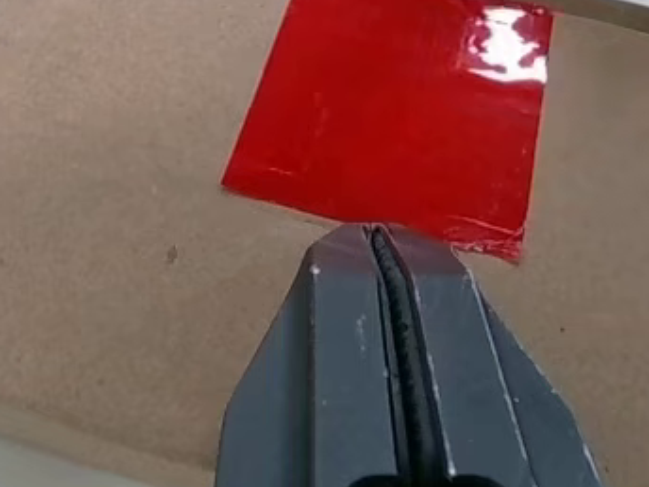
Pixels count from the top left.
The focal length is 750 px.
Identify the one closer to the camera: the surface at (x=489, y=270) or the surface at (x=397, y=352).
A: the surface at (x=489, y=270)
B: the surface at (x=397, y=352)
B: the surface at (x=397, y=352)
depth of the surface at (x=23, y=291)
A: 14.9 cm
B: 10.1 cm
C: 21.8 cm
B: 10.1 cm
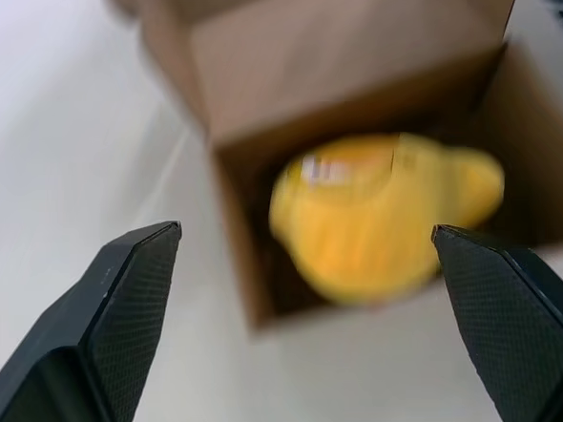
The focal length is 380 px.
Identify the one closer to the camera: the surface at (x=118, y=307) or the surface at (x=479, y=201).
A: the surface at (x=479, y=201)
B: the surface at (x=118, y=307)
B: the surface at (x=118, y=307)
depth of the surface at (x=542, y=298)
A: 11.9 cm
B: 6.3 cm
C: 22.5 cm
B: 6.3 cm
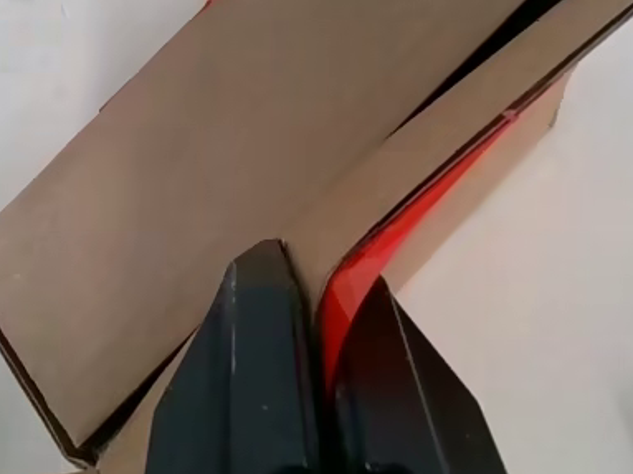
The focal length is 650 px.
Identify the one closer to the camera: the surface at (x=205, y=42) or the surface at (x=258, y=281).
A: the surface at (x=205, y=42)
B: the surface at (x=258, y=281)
B: the surface at (x=258, y=281)
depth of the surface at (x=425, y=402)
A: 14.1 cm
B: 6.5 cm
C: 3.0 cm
B: 6.5 cm
